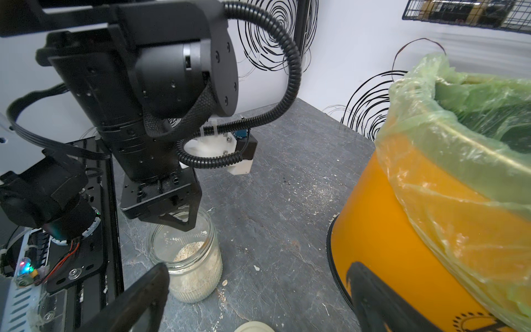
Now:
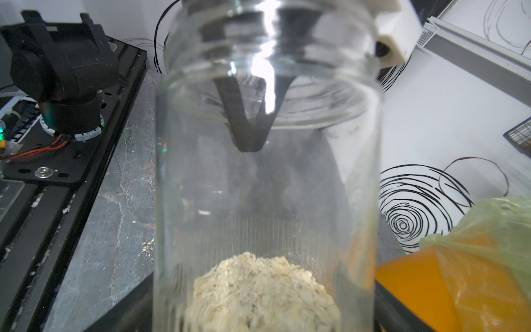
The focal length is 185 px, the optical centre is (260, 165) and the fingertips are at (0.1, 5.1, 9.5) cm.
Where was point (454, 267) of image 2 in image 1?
[382, 152]
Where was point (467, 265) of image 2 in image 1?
[387, 146]
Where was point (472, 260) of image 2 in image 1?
[388, 140]
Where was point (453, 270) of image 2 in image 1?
[382, 155]
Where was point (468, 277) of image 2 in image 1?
[389, 154]
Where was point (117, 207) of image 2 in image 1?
[141, 265]
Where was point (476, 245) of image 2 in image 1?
[389, 127]
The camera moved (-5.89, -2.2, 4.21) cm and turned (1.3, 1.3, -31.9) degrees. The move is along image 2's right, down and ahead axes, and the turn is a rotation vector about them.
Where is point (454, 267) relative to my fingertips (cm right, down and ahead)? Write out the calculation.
Match in image 1: (382, 152)
Lens distortion: small
With the camera's turn undone = (382, 152) rotated by (-1.3, -1.3, 31.9) degrees = (364, 221)
Shift in x = 364 − 454 = -90 px
Pixels from centre = 364 − 260 = 104 px
Depth = (focal length × move right − pixels from centre × move ahead) / shift = (185 × (-5.89) − 104 × 4.21) / (-90) = (-1089.65 − 437.84) / (-90) = -1527.49 / (-90) = 17.0 cm
Right of the camera ≈ 17.9 cm
Down from the camera ≈ 8.7 cm
Offset = (right, down, depth) − fingertips = (17.9, 8.7, 17.0) − (0.1, 5.1, 9.5) = (17.8, 3.6, 7.5) cm
Is that point where the fingertips would close? no
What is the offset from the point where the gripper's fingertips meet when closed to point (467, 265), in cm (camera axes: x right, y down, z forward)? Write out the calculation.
Match in image 1: (387, 146)
Lens distortion: small
With the camera's turn undone = (387, 146) rotated by (-1.3, -1.3, 31.9) degrees = (371, 218)
Shift in x = 371 − 467 = -96 px
Pixels from centre = 371 − 260 = 111 px
Depth = (focal length × move right − pixels from centre × move ahead) / shift = (185 × (-5.89) − 111 × 4.21) / (-96) = (-1089.65 − 467.31) / (-96) = -1556.96 / (-96) = 16.2 cm
Right of the camera ≈ 18.2 cm
Down from the camera ≈ 8.2 cm
Offset = (right, down, depth) − fingertips = (18.2, 8.2, 16.2) − (0.1, 5.1, 9.5) = (18.1, 3.1, 6.7) cm
Is that point where the fingertips would close? no
